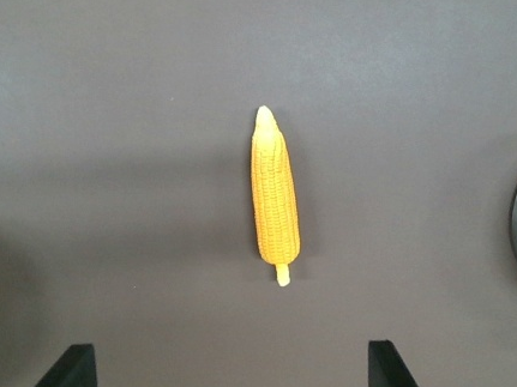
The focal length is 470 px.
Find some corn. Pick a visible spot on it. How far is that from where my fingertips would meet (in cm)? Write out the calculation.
Where the fingertips would meet: pixel (233, 348), depth: about 16.4 cm
Corn: pixel (276, 213), depth: about 51.7 cm
Forward = object depth - fingertip depth = 51.7 - 16.4 = 35.3 cm
Right of the fingertips: about 2.4 cm
Down from the fingertips: about -2.1 cm
Distance = sqrt(forward^2 + right^2 + down^2) = sqrt(35.3^2 + 2.4^2 + (-2.1)^2) = 35.4 cm
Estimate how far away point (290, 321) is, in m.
0.58
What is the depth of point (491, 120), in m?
0.53
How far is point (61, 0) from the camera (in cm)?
52.4
